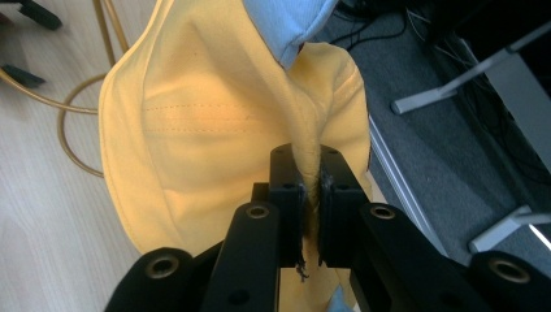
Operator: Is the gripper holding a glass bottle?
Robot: No, it's holding fabric.
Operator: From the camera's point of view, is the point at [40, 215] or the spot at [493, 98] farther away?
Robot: The spot at [493, 98]
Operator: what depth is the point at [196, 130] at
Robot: 0.15 m
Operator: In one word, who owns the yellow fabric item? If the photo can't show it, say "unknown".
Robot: Unknown
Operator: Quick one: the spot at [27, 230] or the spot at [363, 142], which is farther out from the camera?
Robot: The spot at [27, 230]
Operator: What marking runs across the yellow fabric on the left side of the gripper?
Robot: Lines of stitching
